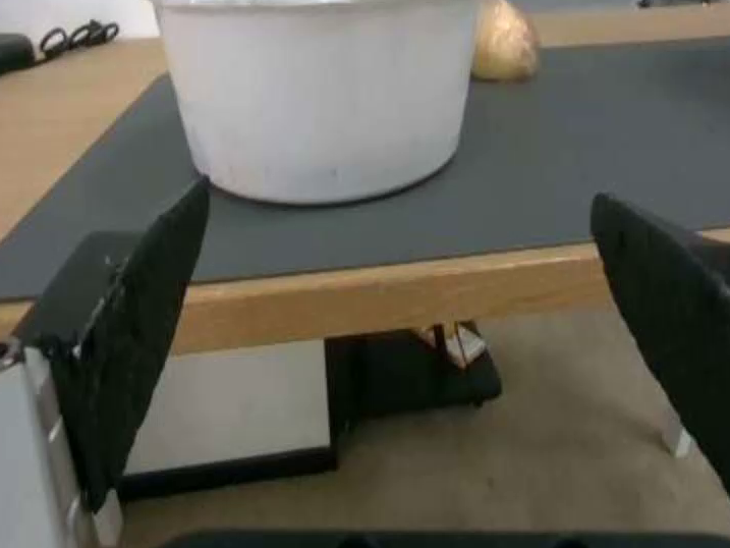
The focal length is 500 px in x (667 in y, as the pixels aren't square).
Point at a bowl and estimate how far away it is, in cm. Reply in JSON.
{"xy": [319, 86], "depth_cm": 25.7}
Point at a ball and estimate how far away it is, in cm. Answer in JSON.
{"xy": [502, 38], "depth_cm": 48.0}
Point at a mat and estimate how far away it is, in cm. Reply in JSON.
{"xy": [634, 133], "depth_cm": 38.0}
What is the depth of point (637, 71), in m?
0.520
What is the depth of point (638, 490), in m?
1.081
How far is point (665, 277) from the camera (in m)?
0.099
